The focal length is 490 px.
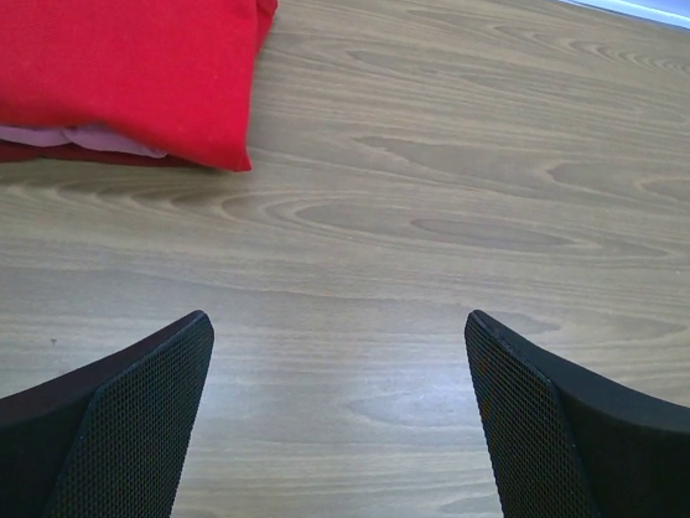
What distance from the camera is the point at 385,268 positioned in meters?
0.382

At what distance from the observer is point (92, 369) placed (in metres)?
0.099

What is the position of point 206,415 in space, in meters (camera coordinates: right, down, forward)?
(-0.090, 0.102, 0.316)

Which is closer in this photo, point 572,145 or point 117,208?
point 117,208

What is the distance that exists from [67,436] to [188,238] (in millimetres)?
288

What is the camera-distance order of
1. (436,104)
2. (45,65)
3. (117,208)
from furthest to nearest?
(436,104) > (117,208) > (45,65)

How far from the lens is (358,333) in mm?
358

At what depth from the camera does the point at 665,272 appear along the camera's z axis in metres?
0.445

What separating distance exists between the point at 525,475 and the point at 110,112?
0.923 ft

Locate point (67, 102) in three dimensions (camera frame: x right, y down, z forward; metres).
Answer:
(-0.156, -0.088, 0.274)

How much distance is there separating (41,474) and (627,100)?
1.969ft

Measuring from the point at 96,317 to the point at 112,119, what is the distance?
130 millimetres

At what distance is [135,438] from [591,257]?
426 mm

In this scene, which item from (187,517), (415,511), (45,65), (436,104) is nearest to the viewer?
(45,65)

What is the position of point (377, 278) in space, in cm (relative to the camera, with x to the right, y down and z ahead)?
(2.5, 1.5, 37.7)

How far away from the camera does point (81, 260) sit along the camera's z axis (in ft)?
1.092

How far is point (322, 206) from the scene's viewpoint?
1.272 feet

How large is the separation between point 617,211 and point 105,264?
1.462 feet

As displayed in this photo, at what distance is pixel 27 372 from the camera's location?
30.3 cm

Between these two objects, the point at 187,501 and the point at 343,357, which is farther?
the point at 343,357

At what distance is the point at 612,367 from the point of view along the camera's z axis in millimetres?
397

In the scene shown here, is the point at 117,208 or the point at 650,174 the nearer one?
the point at 117,208

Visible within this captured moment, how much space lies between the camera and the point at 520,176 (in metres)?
0.444
